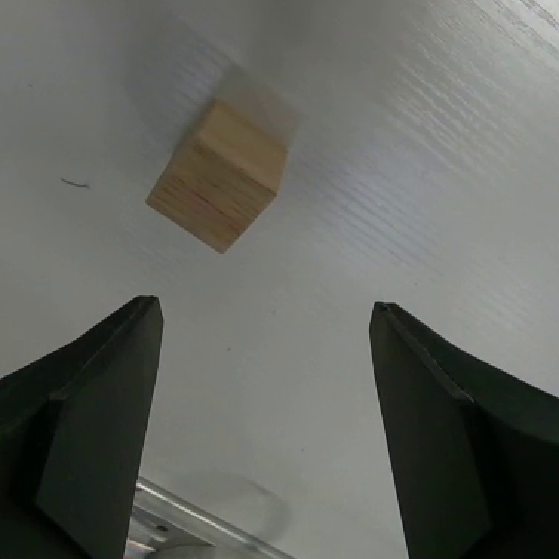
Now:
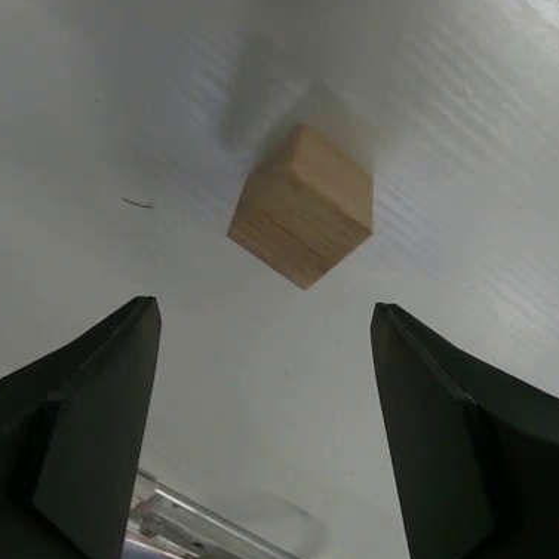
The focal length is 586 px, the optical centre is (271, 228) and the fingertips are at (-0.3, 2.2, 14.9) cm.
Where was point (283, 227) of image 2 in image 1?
[195, 192]
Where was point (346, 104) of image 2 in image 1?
[265, 84]
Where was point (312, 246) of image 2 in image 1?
[223, 210]
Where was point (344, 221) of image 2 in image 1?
[250, 185]
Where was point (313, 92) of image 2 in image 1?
[231, 73]
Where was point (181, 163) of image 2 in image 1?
[111, 142]
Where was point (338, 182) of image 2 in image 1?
[246, 150]
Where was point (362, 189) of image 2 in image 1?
[273, 157]
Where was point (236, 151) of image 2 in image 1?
[160, 129]
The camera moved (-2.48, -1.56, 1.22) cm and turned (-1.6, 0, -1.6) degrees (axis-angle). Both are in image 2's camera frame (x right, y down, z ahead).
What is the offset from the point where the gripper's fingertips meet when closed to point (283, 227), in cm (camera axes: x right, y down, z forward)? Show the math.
Match in image 1: (195, 192)
Lens distortion: small
Corrected for the turn = (195, 192) rotated by (1.6, 0, 1.6) degrees = (196, 173)
Shift in x = 196 - 283 = -87 px
Pixels from centre = 196 - 271 = -75 px
Depth = (focal length * move right - pixels from centre * move ahead) / shift = (586 * (-2.48) - (-75) * 1.22) / (-87) = (-1453.28 - (-91.5)) / (-87) = -1361.78 / (-87) = 15.7 cm
Right of the camera = (x - centre x) * depth / focal length = (283 - 271) * 15.7 / 586 = 0.3 cm
Down from the camera = (y - centre y) * depth / focal length = (227 - 228) * 15.7 / 586 = 0.0 cm
From the fingertips = (right, down, depth) - fingertips = (0.3, 0.0, 15.7) - (-0.3, 2.2, 14.9) = (0.6, -2.2, 0.8) cm
If I closed now, would that point be between the fingertips? no
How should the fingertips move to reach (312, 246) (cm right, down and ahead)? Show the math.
Match in image 1: (223, 210)
Lens distortion: small
Corrected for the turn = (223, 210) rotated by (1.6, 0, 1.6) degrees = (224, 192)
Shift in x = 224 - 312 = -88 px
Pixels from centre = 224 - 271 = -47 px
Depth = (focal length * move right - pixels from centre * move ahead) / shift = (586 * (-2.48) - (-47) * 1.22) / (-88) = (-1453.28 - (-57.34)) / (-88) = -1395.94 / (-88) = 15.9 cm
Right of the camera = (x - centre x) * depth / focal length = (312 - 271) * 15.9 / 586 = 1.1 cm
Down from the camera = (y - centre y) * depth / focal length = (246 - 228) * 15.9 / 586 = 0.5 cm
From the fingertips = (right, down, depth) - fingertips = (1.1, 0.5, 15.9) - (-0.3, 2.2, 14.9) = (1.4, -1.7, 1.0) cm
If I closed now, would that point be between the fingertips? no
